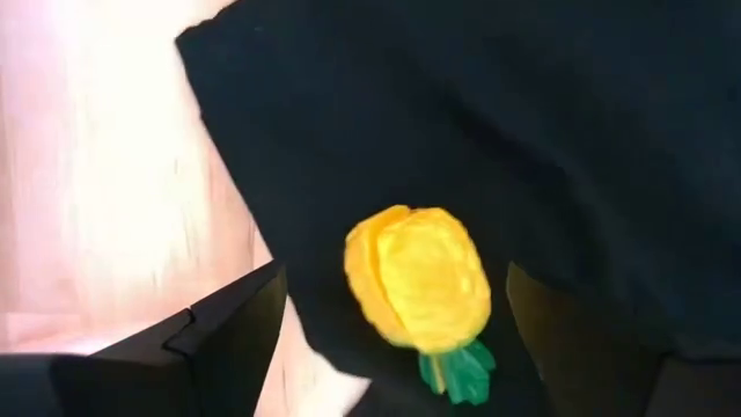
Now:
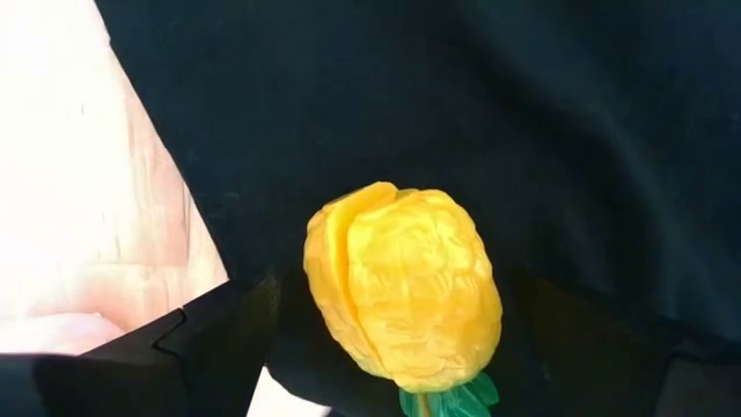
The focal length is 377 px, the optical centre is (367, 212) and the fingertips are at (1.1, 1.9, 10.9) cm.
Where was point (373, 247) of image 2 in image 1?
[395, 248]
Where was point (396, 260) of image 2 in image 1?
[412, 257]
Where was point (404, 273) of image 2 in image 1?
[418, 266]
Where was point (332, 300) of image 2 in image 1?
[367, 286]
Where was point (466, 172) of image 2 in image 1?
[460, 195]
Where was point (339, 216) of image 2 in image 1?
[370, 229]
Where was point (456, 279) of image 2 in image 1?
[455, 269]
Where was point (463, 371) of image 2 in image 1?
[464, 335]
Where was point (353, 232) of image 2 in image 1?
[381, 239]
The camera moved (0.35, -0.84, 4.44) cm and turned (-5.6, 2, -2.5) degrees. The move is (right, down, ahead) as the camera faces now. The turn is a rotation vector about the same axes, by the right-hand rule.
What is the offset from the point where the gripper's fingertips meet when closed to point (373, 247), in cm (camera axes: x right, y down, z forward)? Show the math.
Match in image 1: (395, 248)
Lens distortion: small
Corrected for the turn = (395, 248) rotated by (5.6, -2, 2.5) degrees = (381, 212)
Parallax in y = 212 − 247 = -35 px
Pixels from centre = 212 − 212 = 0 px
Depth = (focal length × move down − pixels from centre × move ahead) / parallax = (377 × (-0.84) − 0 × 4.44) / (-35) = (-316.68 − 0) / (-35) = -316.68 / (-35) = 9.0 cm
Right of the camera = (x − centre x) × depth / focal length = (373 − 367) × 9.0 / 377 = 0.1 cm
Down from the camera = (y − centre y) × depth / focal length = (247 − 212) × 9.0 / 377 = 0.8 cm
Offset = (right, down, depth) − fingertips = (0.1, 0.8, 9.0) − (1.1, 1.9, 10.9) = (-1.0, -1.1, -1.9) cm
Would the fingertips close on that exact spot? maybe
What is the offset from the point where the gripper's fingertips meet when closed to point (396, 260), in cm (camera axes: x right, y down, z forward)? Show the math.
Match in image 1: (412, 257)
Lens distortion: small
Corrected for the turn = (412, 257) rotated by (5.6, -2, 2.5) degrees = (397, 221)
Parallax in y = 221 − 260 = -39 px
Pixels from centre = 221 − 212 = 9 px
Depth = (focal length × move down − pixels from centre × move ahead) / parallax = (377 × (-0.84) − 9 × 4.44) / (-39) = (-316.68 − 39.96) / (-39) = -356.64 / (-39) = 9.1 cm
Right of the camera = (x − centre x) × depth / focal length = (396 − 367) × 9.1 / 377 = 0.7 cm
Down from the camera = (y − centre y) × depth / focal length = (260 − 212) × 9.1 / 377 = 1.2 cm
Offset = (right, down, depth) − fingertips = (0.7, 1.2, 9.1) − (1.1, 1.9, 10.9) = (-0.4, -0.7, -1.8) cm
Would the fingertips close on that exact spot? maybe
